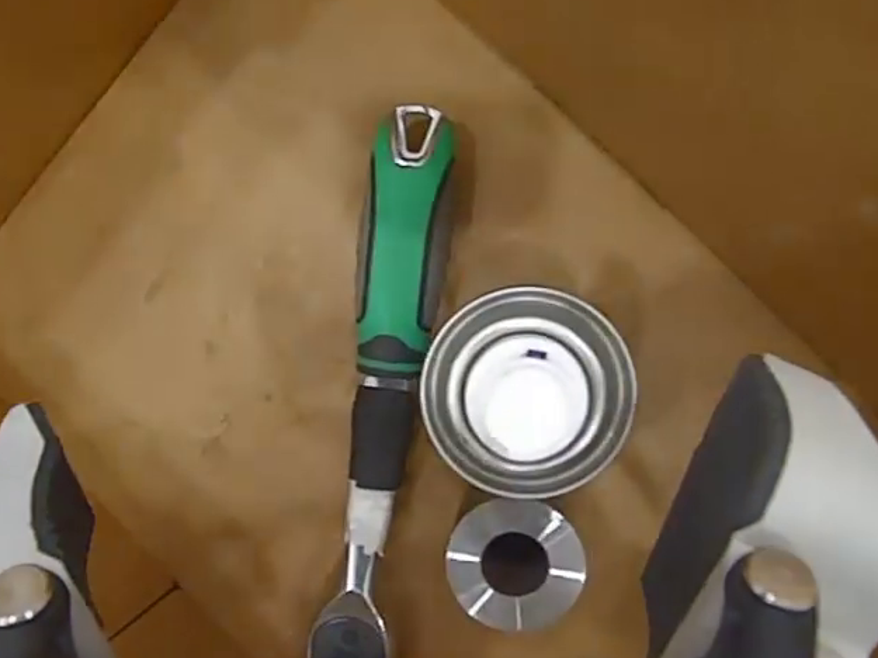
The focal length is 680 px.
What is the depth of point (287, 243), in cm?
25.4
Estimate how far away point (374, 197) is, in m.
0.22
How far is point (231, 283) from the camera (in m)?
0.26
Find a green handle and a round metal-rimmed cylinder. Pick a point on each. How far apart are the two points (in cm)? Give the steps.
Green handle: pixel (406, 229), depth ≈ 21.7 cm
Round metal-rimmed cylinder: pixel (530, 390), depth ≈ 19.8 cm
Gap in the image plane ≈ 6.1 cm
Depth gap = 21.7 - 19.8 = 1.9 cm
Distance = √(gap in the image plane² + depth gap²) = √(6.1² + 1.9²) = 6.4 cm
